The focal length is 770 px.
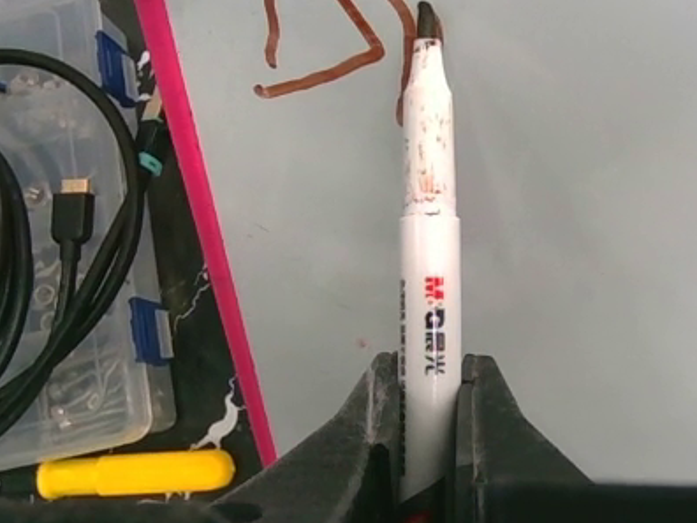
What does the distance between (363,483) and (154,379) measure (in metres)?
0.25

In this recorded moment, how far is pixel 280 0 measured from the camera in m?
0.13

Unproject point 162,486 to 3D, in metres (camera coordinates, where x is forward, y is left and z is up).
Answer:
(0.333, 0.076, -0.095)

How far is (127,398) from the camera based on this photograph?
0.32m

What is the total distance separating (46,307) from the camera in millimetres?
323

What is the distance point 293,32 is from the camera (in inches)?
5.37

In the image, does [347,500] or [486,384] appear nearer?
[347,500]

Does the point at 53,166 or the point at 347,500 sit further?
the point at 53,166

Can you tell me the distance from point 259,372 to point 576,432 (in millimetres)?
75

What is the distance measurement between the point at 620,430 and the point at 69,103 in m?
0.27

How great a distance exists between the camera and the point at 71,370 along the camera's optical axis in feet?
1.05

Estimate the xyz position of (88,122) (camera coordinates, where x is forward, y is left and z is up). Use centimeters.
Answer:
(33.7, 10.5, 5.7)

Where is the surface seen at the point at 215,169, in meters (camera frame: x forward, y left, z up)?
(0.159, 0.026, 0.018)

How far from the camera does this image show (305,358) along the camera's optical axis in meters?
0.18

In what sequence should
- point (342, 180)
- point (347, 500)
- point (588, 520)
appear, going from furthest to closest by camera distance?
point (342, 180) → point (347, 500) → point (588, 520)

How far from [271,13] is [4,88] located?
25.2 centimetres

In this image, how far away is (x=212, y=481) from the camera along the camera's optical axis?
1.078ft

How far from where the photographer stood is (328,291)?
0.17m

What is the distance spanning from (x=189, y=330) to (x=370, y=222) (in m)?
0.21

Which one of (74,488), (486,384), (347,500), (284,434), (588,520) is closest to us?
(588,520)

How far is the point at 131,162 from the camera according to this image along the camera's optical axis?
0.32 m

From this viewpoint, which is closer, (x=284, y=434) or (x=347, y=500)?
(x=347, y=500)
